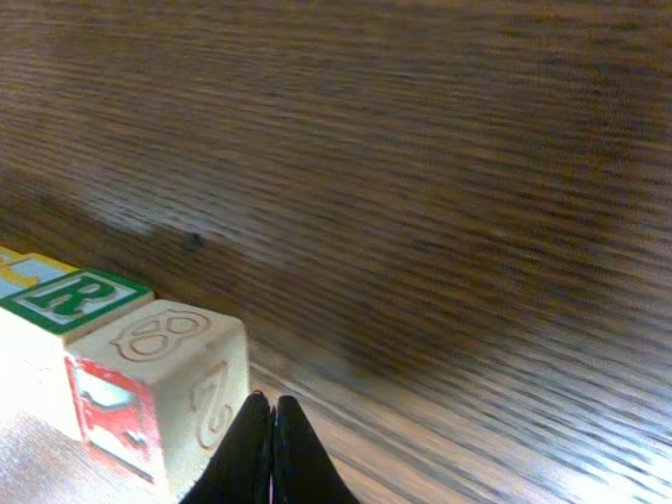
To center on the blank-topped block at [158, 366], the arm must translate left.
